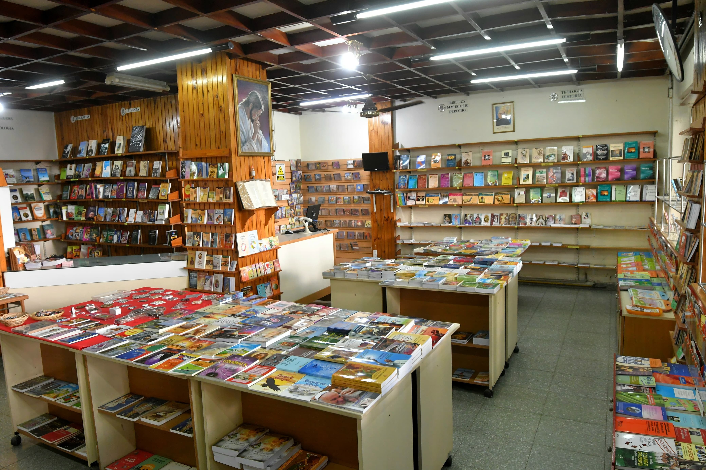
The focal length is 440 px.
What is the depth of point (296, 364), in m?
2.490
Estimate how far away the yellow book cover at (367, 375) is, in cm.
223.4
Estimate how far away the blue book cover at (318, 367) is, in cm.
239.8
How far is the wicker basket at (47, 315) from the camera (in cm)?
366.4
